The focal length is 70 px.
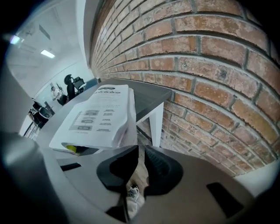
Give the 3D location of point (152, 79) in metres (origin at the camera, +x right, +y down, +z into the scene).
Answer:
(0.046, -0.145, 0.266)

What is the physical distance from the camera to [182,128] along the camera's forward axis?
27.9 centimetres

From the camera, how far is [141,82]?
32.8cm

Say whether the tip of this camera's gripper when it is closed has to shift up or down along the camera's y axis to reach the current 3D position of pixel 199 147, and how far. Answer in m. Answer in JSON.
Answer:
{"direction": "down", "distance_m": 0.108}

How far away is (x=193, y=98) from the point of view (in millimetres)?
174

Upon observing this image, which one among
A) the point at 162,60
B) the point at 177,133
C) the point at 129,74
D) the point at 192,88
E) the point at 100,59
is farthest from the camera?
the point at 100,59

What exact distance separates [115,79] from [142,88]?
422 mm

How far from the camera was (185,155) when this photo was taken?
6.6 centimetres

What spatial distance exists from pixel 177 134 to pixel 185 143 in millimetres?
72

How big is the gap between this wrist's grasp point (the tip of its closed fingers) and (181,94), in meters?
0.21

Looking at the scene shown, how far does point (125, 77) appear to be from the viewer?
1.455ft

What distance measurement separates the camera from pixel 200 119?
0.19 meters

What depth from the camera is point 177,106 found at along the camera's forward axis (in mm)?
243

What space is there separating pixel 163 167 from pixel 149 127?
57.0 cm

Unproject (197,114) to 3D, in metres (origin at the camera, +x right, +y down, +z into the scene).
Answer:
(0.188, 0.003, 0.188)

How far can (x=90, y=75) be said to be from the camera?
9.961ft

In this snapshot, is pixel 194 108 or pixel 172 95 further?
pixel 172 95

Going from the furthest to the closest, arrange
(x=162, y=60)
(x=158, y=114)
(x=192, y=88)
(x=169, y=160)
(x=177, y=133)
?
(x=177, y=133), (x=158, y=114), (x=162, y=60), (x=192, y=88), (x=169, y=160)

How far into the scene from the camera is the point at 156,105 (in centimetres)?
19.0

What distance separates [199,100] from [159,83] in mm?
158

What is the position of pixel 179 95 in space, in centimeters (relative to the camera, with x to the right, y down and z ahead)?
(13.0, -6.3, 21.1)

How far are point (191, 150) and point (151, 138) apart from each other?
0.49m

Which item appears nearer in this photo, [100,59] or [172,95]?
[172,95]

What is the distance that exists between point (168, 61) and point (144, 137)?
0.91 m

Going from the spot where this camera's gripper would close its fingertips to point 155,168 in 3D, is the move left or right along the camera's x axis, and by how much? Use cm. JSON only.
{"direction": "right", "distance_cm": 2.6}

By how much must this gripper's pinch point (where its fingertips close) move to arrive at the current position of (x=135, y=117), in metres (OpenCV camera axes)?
(-0.006, -0.044, 0.043)
